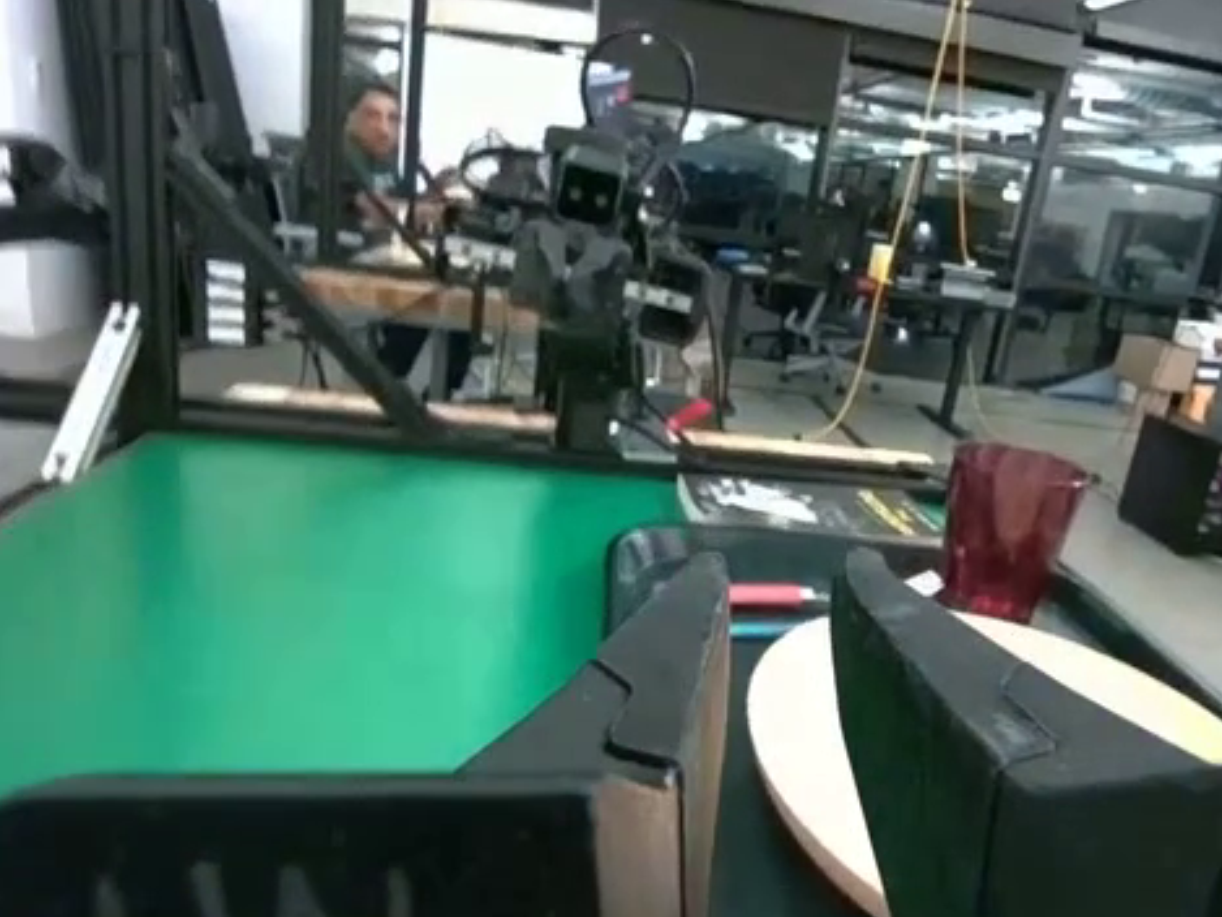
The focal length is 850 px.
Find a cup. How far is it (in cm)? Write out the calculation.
Location: (1012, 524)
Endpoints: (945, 518), (1060, 543)
Apparent size = √((1060 - 945)² + (543 - 518)²) = 118 px
Physical size ≈ 7.2 cm
Distance from the camera = focal length · physical size / apparent size = 850 · 7.2 / 118 = 51.9 cm
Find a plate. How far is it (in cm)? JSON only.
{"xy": [806, 743], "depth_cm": 37.7}
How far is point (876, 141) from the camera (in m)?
4.775
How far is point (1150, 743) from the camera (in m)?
0.062
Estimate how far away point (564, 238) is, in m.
0.548
